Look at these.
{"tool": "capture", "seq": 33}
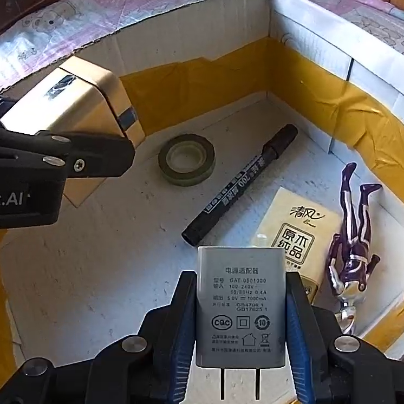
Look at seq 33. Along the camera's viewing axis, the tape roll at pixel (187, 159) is 11 inches out.
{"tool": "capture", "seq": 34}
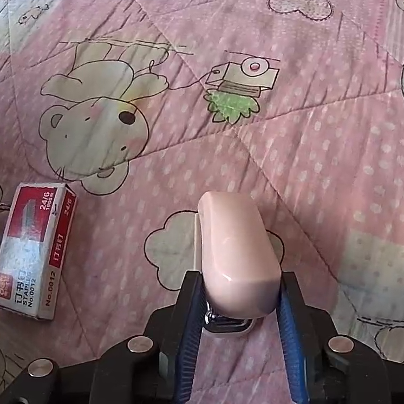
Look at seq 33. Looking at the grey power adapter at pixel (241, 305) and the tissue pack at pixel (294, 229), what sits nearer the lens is the grey power adapter.
